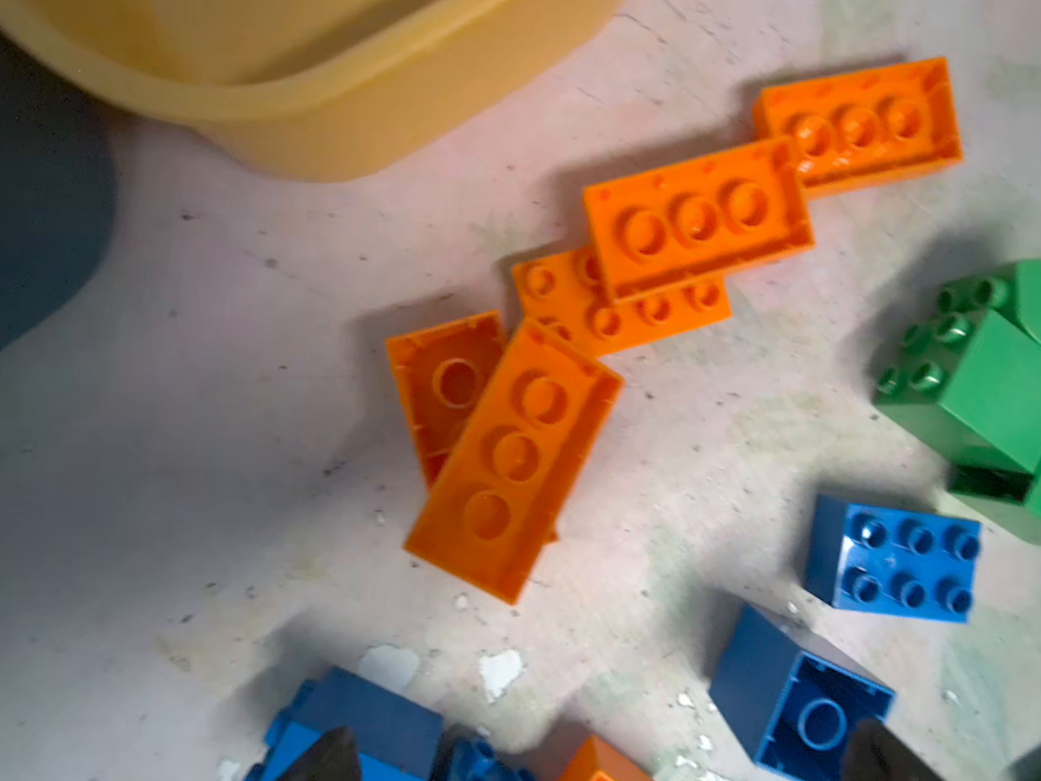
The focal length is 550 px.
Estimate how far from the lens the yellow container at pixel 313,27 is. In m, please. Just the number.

0.159

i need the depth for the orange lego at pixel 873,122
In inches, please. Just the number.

6.8

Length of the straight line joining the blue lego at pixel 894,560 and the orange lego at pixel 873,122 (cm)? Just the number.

12.9

